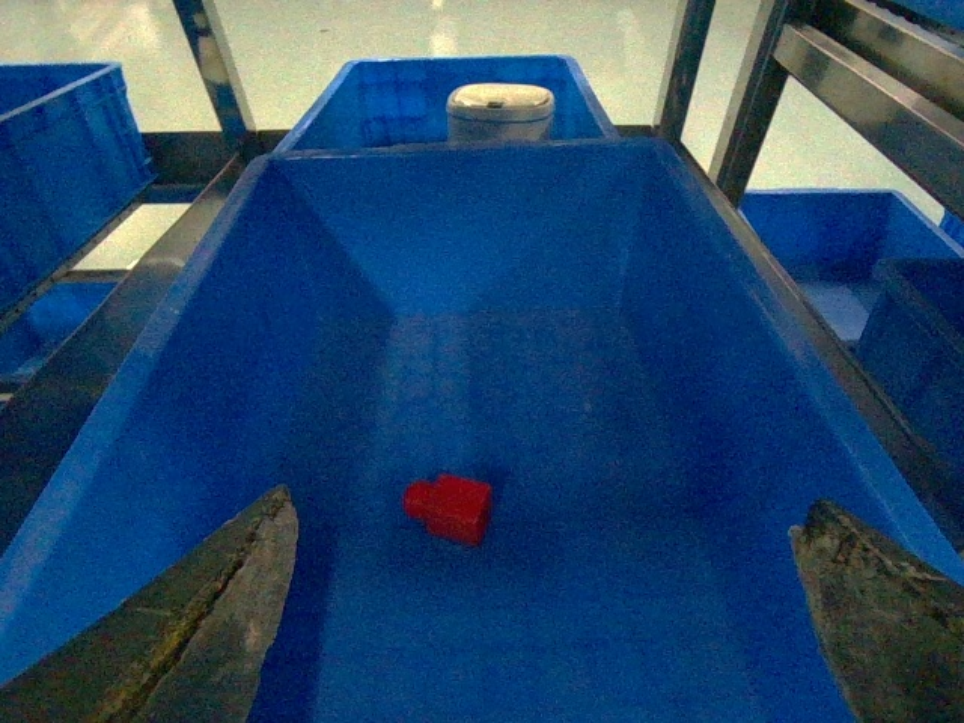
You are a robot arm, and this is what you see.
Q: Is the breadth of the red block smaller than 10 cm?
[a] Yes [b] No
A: a
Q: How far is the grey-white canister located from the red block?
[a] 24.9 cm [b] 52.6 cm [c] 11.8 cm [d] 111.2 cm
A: b
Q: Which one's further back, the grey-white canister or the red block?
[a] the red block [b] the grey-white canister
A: b
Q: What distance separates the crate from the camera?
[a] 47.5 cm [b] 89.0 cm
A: b
